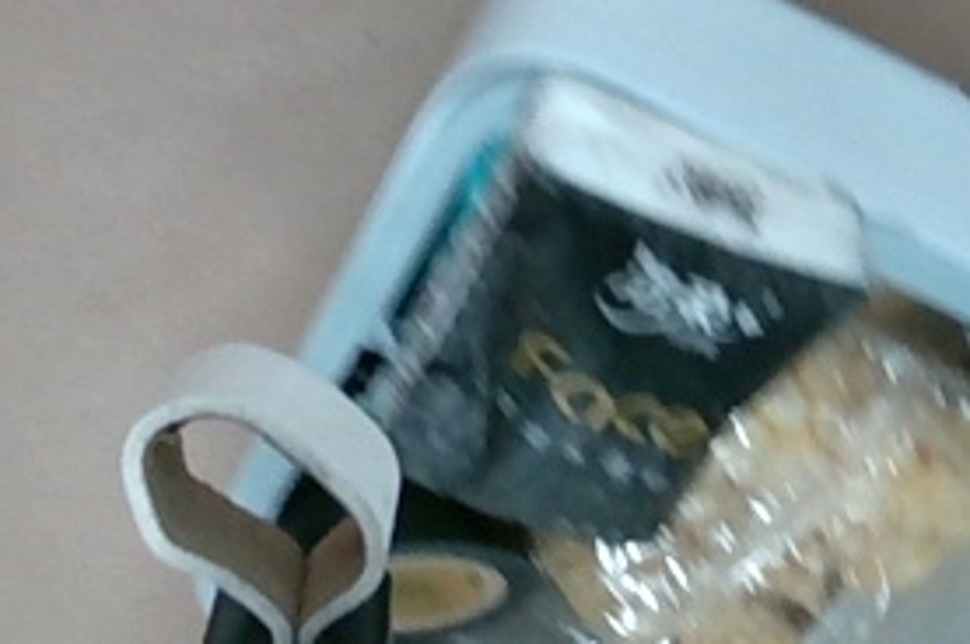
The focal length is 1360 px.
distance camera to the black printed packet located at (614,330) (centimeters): 20.0
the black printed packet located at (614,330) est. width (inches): 2.0
